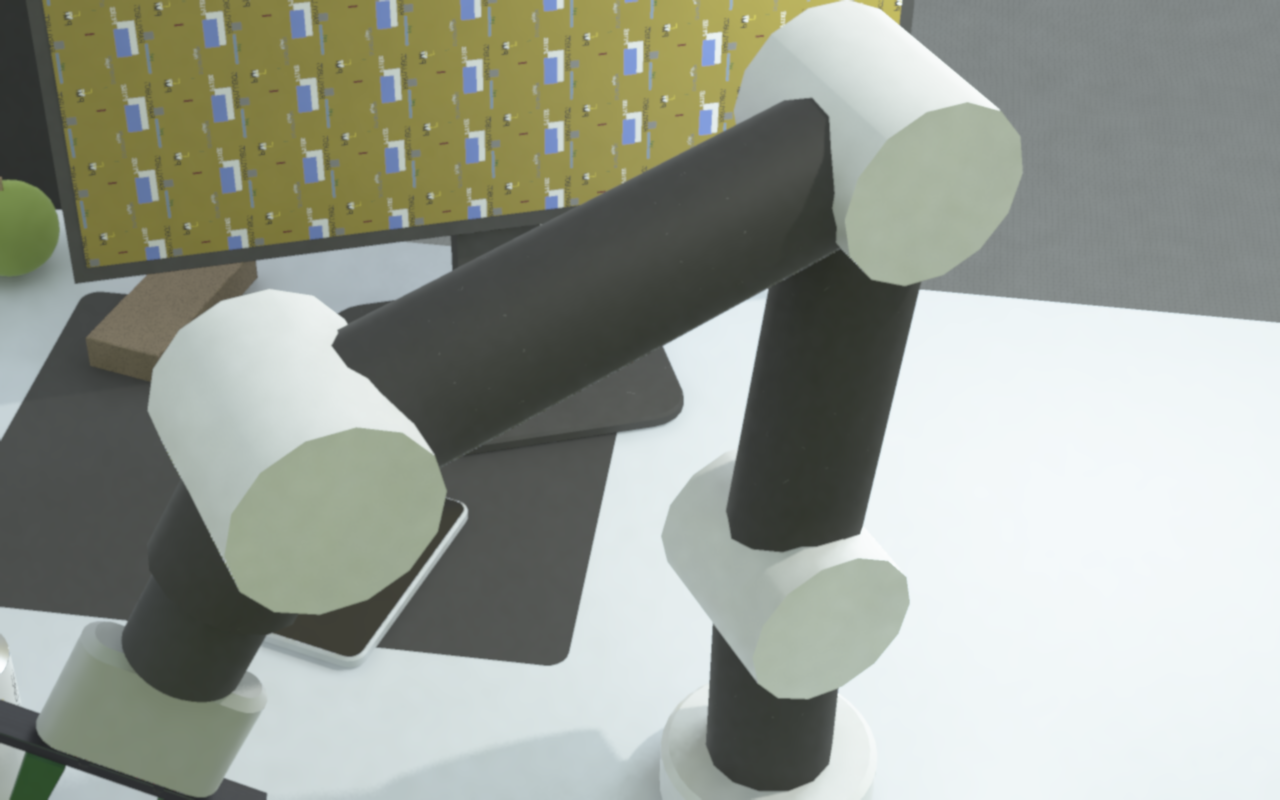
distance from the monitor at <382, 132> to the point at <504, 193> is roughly 0.09 m
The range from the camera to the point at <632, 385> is 1.47 m.
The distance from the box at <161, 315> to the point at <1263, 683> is 0.76 m.
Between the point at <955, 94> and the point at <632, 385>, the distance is 0.59 m.
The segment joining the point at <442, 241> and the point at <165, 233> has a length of 1.53 m.
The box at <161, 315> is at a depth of 1.50 m.
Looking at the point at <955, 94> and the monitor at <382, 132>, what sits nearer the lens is the point at <955, 94>.
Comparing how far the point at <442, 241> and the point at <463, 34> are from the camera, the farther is the point at <442, 241>.
